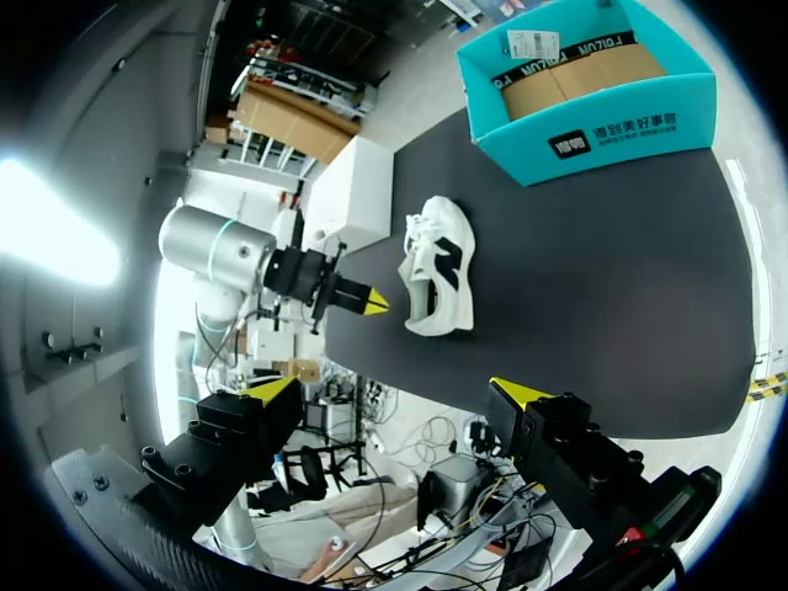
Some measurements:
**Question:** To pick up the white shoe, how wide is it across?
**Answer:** 128 mm.

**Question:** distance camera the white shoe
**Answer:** 479 mm.

